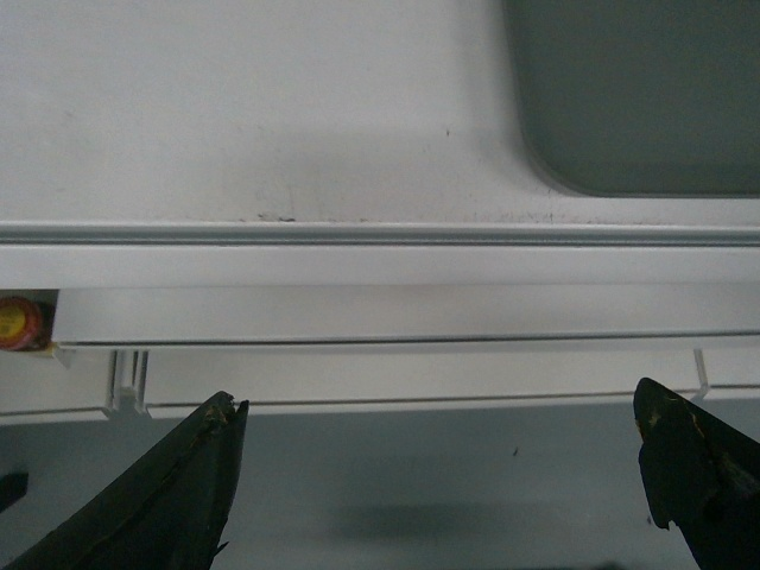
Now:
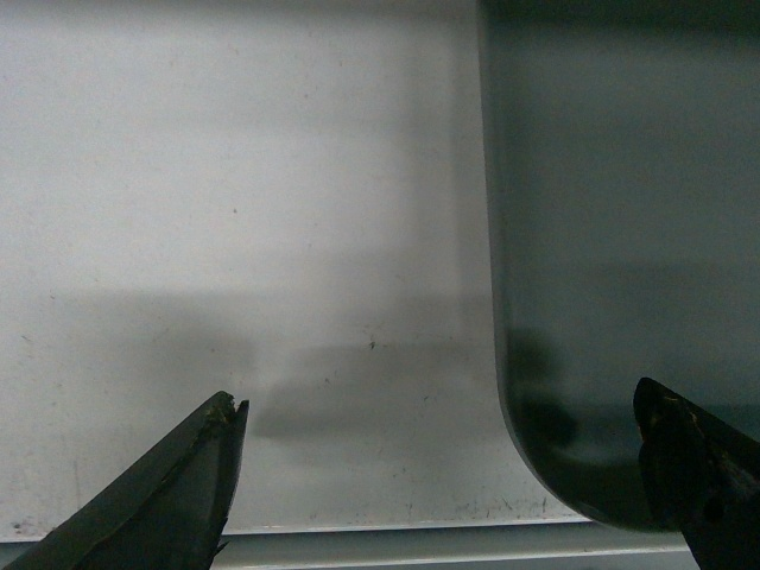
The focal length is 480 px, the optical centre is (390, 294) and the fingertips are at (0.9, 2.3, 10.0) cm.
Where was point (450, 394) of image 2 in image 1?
[493, 160]
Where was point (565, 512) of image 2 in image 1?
[564, 220]
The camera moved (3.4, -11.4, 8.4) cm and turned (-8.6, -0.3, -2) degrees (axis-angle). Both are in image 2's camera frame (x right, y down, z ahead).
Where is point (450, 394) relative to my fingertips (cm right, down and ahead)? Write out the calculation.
Match in image 1: (493, 160)
Lens distortion: small
Corrected for the turn = (493, 160) rotated by (8.6, 0.3, 2) degrees = (508, 82)
Disparity in y = 82 - 394 = -312 px
Pixels from centre = 82 - 294 = -212 px
Depth = (focal length * move down - pixels from centre * move ahead) / disparity = (480 * (-11.4) - (-212) * 8.4) / (-312) = (-5472 - (-1780.8)) / (-312) = -3691.2 / (-312) = 11.8 cm
Right of the camera = (x - centre x) * depth / focal length = (450 - 390) * 11.8 / 480 = 1.5 cm
Down from the camera = (y - centre y) * depth / focal length = (394 - 294) * 11.8 / 480 = 2.5 cm
From the fingertips = (right, down, depth) - fingertips = (1.5, 2.5, 11.8) - (0.9, 2.3, 10.0) = (0.6, 0.2, 1.8) cm
Between the fingers? maybe
